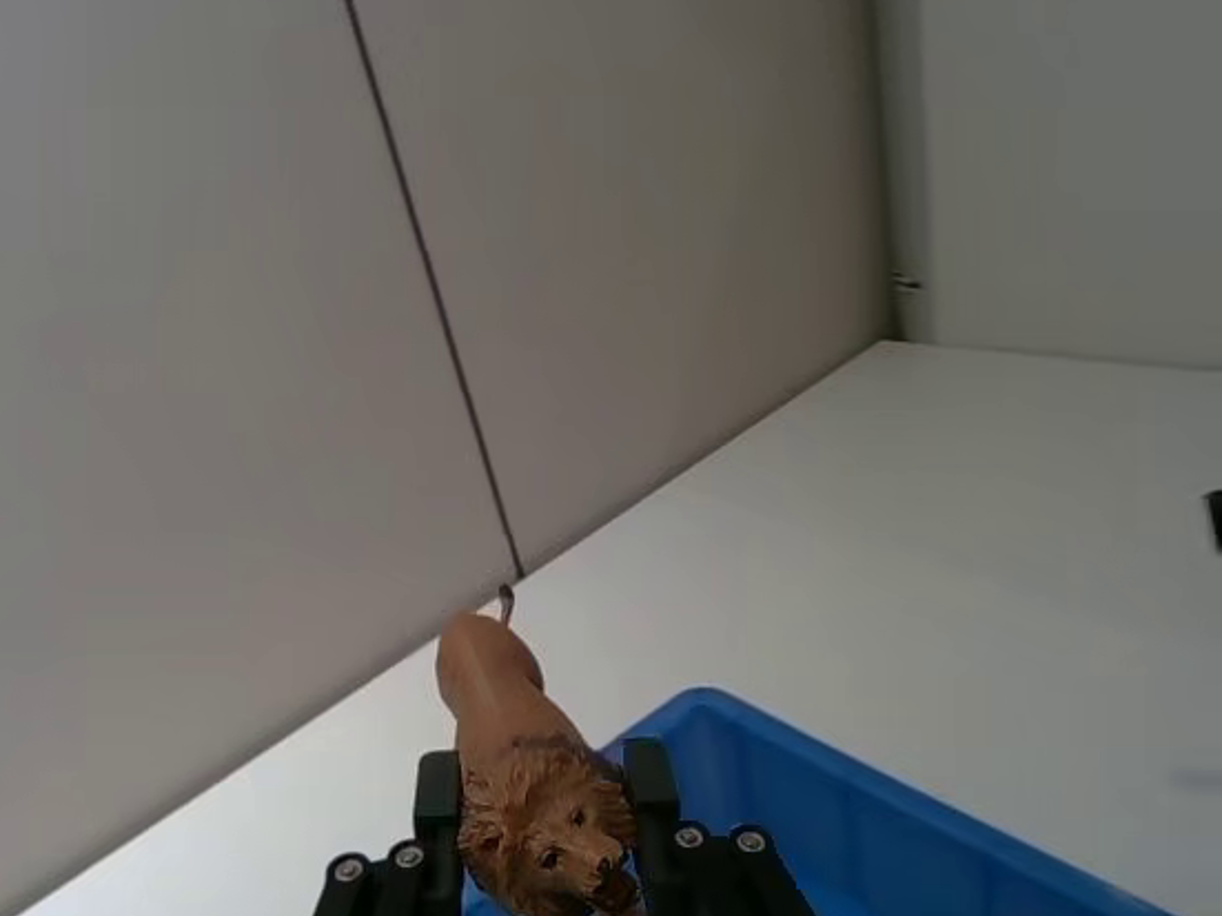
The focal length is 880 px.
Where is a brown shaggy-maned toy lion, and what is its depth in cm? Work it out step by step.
Location: (548, 826)
Edges: (465, 779), (604, 760)
Apparent size = √((604 - 465)² + (779 - 760)²) = 140 px
Actual size ≈ 2.7 cm
Distance from the camera = focal length × actual size / apparent size = 880 × 2.7 / 140 = 17.0 cm
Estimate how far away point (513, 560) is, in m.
0.576
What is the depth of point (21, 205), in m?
0.365
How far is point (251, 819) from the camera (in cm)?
43.1
